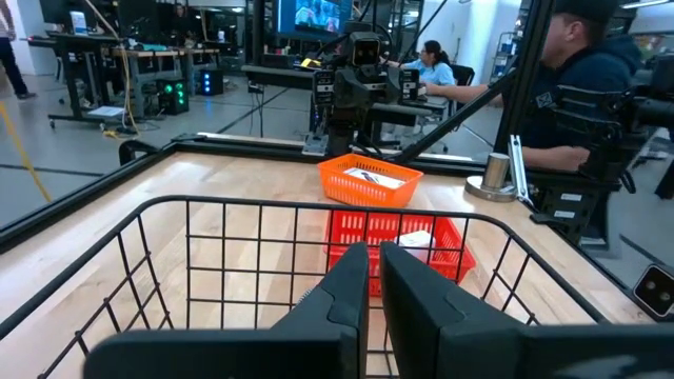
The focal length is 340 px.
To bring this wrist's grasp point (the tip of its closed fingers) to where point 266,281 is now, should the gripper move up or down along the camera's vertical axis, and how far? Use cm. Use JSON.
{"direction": "down", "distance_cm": 7.5}

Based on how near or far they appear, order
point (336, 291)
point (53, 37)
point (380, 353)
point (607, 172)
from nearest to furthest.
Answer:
point (336, 291) → point (380, 353) → point (607, 172) → point (53, 37)

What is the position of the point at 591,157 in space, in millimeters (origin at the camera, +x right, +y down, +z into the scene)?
(586, -83, 786)

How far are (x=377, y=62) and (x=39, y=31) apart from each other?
167.92 inches

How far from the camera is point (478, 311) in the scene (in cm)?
6.2

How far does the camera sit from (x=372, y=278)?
13.21 inches

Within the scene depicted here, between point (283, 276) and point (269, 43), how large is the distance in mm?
1266

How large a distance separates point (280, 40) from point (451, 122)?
88.3 centimetres

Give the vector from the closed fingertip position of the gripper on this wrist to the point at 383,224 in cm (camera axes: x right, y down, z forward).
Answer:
(4.7, 2.2, 33.1)

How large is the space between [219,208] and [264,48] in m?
1.090

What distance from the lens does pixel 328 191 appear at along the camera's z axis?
0.579 m

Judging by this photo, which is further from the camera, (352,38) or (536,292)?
(352,38)

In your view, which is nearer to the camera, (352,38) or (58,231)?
(58,231)

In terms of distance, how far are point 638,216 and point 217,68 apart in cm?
467.0

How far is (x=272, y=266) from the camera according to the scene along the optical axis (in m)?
0.389

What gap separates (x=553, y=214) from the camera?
781 millimetres

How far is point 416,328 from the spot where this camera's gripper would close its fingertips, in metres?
0.040

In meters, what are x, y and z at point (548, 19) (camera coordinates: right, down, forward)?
(0.392, -0.327, 0.635)

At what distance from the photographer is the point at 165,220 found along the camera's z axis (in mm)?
464

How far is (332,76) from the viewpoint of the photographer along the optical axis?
56.4 cm

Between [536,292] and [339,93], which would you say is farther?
[339,93]

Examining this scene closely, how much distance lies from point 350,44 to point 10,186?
2711 mm

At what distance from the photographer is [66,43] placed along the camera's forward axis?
10.429ft

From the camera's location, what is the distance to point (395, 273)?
0.279 feet

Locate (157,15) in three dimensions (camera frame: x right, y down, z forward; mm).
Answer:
(-1991, -1945, 3689)

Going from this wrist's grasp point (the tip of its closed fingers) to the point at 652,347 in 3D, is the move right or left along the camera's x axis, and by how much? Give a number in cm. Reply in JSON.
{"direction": "right", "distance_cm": 2.2}

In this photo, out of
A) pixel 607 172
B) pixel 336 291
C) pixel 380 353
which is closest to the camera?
pixel 336 291
